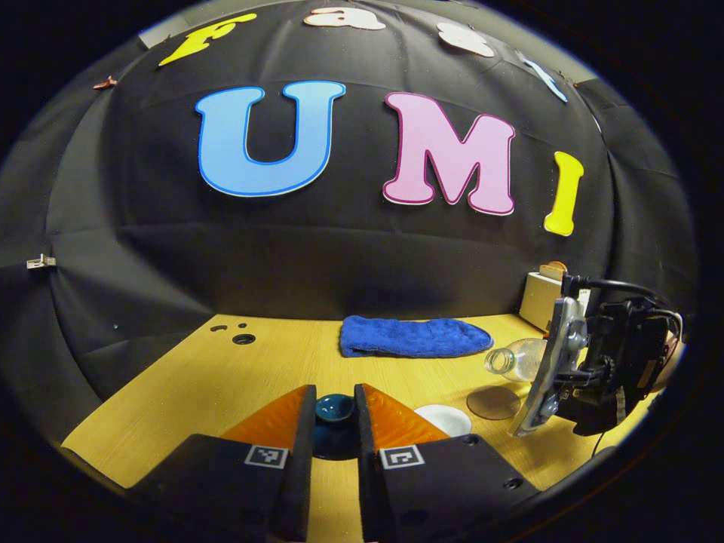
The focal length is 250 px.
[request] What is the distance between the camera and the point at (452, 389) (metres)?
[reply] The camera is 0.354 metres from the point at (452, 389).
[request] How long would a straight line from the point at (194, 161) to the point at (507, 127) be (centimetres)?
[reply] About 75.0 centimetres apart.
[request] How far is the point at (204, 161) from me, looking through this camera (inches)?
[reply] 14.4 inches.
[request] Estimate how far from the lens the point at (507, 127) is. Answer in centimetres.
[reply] 43.2 centimetres, roughly.
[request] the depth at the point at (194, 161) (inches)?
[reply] That's 14.6 inches.
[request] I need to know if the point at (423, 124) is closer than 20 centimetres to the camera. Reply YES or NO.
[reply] NO
